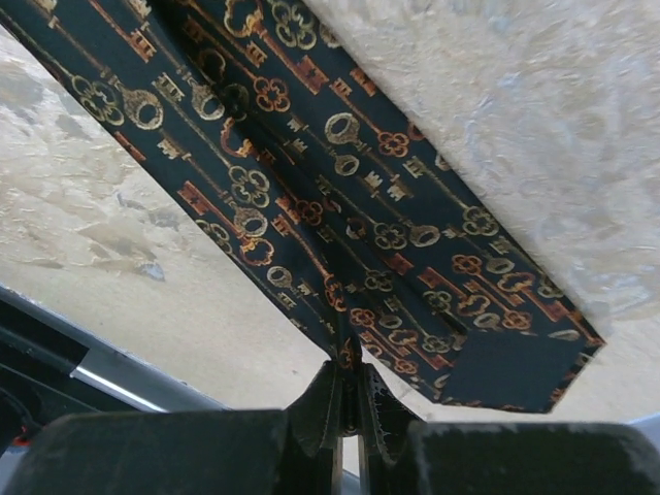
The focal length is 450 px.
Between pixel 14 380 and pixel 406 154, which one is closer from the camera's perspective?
pixel 406 154

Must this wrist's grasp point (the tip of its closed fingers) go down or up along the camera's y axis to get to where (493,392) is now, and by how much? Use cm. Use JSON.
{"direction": "down", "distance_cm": 2.5}

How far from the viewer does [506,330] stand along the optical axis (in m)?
0.17

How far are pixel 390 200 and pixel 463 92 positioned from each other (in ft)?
0.13

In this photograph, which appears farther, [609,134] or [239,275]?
[239,275]

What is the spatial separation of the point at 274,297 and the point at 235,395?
9.4cm

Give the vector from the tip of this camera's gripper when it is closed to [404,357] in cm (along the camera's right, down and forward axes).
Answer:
(2.4, 0.7, 3.7)

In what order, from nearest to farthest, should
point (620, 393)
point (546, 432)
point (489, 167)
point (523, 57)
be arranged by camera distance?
point (546, 432), point (523, 57), point (489, 167), point (620, 393)

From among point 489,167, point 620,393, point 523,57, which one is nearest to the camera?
point 523,57

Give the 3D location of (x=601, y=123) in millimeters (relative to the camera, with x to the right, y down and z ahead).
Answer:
(75, -34, 118)

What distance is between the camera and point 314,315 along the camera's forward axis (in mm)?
163

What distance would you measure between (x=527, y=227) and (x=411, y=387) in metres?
0.10

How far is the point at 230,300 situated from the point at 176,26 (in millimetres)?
104

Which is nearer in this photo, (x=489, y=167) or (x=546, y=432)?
(x=546, y=432)

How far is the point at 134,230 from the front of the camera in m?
0.17

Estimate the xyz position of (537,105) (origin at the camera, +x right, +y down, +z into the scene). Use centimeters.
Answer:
(5.6, -3.8, 11.8)

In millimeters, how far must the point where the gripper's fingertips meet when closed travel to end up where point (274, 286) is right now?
39

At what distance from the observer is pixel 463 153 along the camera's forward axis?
0.13 metres

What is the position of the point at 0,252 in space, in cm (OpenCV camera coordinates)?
(-13.1, 0.2, 18.6)

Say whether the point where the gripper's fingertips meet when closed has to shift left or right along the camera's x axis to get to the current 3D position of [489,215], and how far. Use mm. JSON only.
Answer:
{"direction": "right", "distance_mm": 43}

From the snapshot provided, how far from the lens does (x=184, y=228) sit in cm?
16.4

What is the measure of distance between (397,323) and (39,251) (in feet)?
0.47

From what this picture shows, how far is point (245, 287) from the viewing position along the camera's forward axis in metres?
0.18

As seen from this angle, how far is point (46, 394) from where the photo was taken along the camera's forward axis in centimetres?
24.0

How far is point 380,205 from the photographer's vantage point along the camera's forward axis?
142 mm

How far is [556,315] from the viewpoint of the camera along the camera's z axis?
0.16 m

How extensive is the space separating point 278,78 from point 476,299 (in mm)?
100
